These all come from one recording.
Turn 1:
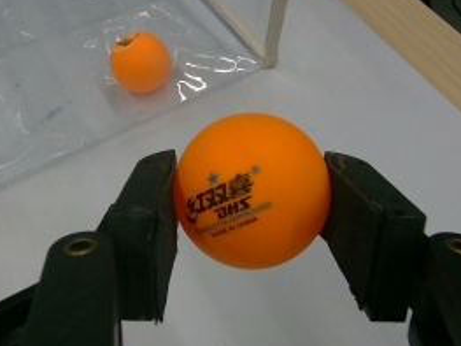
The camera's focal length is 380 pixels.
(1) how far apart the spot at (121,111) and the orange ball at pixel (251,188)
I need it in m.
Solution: ~0.209 m
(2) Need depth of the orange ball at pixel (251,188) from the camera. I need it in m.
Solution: I'd say 0.069 m.
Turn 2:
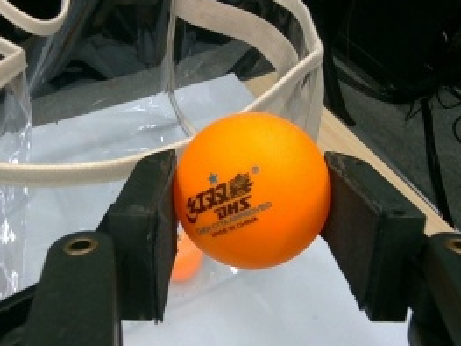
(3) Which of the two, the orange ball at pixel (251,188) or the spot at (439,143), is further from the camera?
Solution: The spot at (439,143) is deeper.
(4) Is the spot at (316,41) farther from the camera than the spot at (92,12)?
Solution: nope
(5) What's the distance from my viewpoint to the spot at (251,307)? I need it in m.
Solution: It's 0.329 m away.
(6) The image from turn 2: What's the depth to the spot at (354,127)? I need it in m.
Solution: Close to 1.459 m.
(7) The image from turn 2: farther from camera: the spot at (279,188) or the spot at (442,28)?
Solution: The spot at (442,28) is more distant.
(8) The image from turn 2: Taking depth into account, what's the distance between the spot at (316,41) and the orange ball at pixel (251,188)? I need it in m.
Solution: Estimated: 0.174 m.
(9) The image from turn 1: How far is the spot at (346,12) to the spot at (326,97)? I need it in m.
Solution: About 0.097 m apart.
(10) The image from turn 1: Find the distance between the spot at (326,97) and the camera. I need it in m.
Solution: Somewhere near 0.281 m.
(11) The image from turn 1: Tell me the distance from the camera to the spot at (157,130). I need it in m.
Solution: About 0.253 m from the camera.
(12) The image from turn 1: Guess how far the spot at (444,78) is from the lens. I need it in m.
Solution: About 0.331 m from the camera.
